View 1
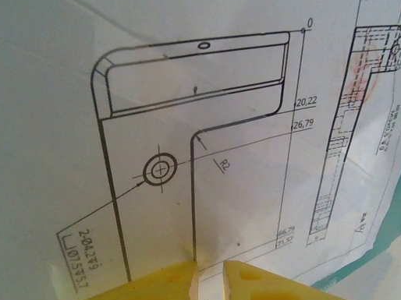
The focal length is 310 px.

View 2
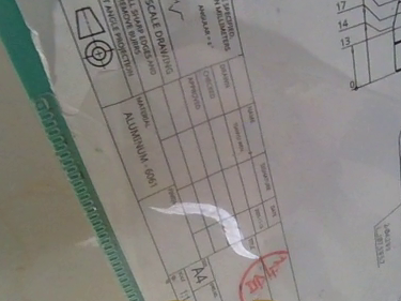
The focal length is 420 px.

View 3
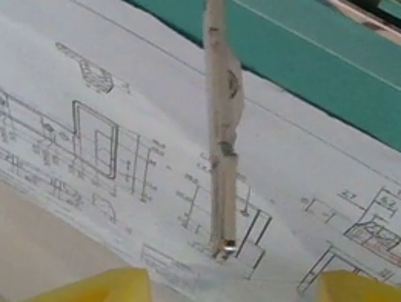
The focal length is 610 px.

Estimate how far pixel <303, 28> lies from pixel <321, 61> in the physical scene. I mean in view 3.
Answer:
10 mm
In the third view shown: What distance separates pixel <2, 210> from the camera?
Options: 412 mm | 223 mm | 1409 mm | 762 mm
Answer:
412 mm
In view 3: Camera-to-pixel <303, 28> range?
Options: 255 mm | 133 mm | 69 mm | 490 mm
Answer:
133 mm
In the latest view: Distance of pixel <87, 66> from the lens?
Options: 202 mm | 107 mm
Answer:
202 mm
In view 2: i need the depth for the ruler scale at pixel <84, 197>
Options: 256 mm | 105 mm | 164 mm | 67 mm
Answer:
105 mm
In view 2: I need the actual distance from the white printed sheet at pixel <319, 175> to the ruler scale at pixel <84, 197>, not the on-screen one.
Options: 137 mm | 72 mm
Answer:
72 mm
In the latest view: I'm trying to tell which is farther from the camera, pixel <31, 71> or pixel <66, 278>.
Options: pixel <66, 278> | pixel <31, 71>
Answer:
pixel <66, 278>
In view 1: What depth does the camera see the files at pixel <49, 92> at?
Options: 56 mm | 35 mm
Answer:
56 mm
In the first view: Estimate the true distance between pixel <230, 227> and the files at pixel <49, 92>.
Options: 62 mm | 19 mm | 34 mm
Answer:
62 mm
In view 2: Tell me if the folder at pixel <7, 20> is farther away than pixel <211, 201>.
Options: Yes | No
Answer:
No
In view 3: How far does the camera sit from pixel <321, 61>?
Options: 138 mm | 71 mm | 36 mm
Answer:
138 mm
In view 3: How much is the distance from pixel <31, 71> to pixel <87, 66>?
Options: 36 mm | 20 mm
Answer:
36 mm
